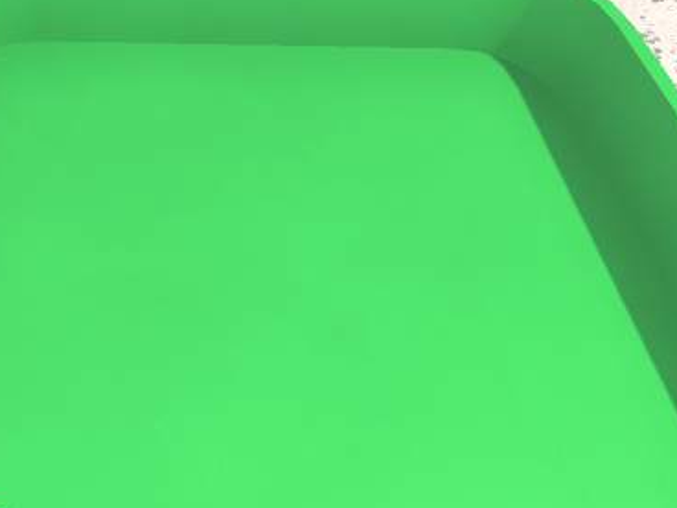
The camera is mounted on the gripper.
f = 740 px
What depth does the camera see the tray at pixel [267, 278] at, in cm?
around 24.5 centimeters
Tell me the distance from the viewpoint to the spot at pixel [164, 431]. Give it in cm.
around 20.6 centimeters
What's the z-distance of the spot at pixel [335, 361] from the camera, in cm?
around 23.0 centimeters
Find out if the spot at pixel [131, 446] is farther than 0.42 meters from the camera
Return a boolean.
false
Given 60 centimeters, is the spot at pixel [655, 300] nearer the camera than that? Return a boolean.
true
